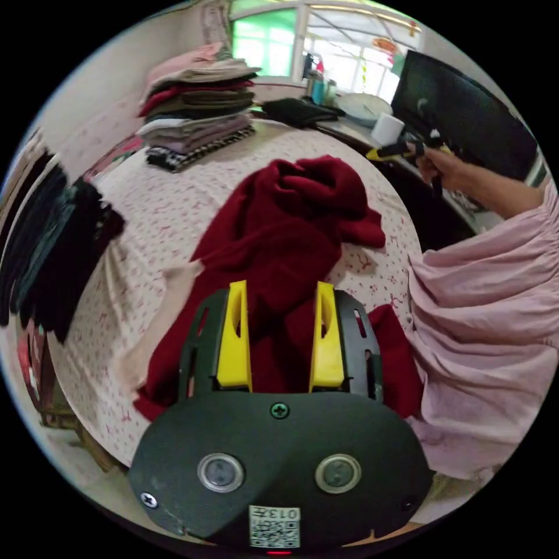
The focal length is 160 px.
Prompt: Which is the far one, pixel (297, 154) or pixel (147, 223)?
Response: pixel (297, 154)

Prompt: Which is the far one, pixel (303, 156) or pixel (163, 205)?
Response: pixel (303, 156)

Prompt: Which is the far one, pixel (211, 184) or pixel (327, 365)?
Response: pixel (211, 184)

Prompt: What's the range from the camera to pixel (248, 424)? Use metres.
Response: 0.041

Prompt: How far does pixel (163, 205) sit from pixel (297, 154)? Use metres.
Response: 0.373

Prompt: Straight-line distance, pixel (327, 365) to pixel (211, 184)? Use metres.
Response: 0.392

